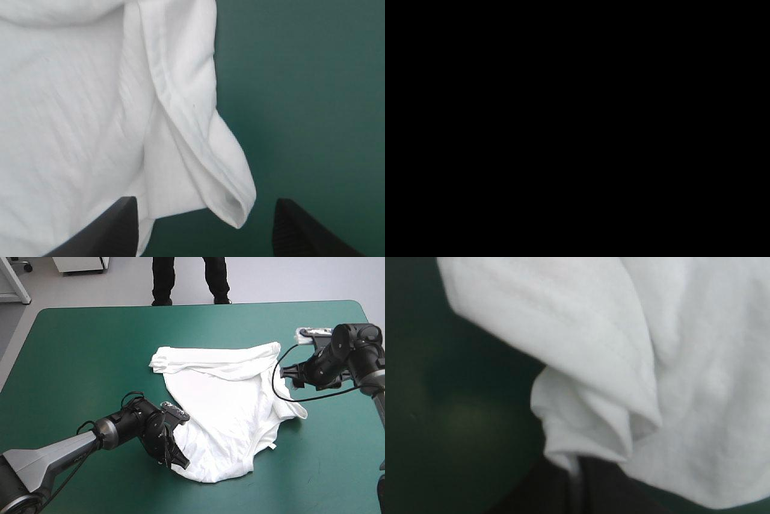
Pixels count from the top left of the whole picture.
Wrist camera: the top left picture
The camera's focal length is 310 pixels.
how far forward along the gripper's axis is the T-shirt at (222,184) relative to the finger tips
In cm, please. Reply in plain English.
Looking down the gripper's axis, the fingertips are behind the T-shirt at (222,184) by 10.5 cm.

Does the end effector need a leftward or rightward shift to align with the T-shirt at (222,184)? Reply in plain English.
With the gripper as reference, the T-shirt at (222,184) sits to the right.

